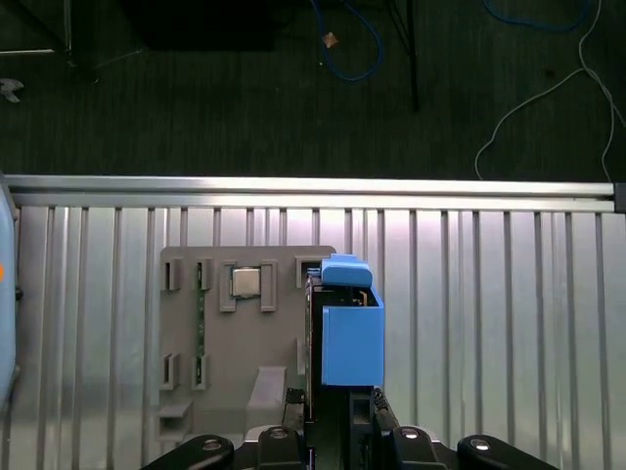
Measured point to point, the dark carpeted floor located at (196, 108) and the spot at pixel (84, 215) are 934 mm apart.
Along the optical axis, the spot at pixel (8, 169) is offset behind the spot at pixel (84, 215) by 797 mm.
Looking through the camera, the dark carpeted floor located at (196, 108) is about 1291 mm away.
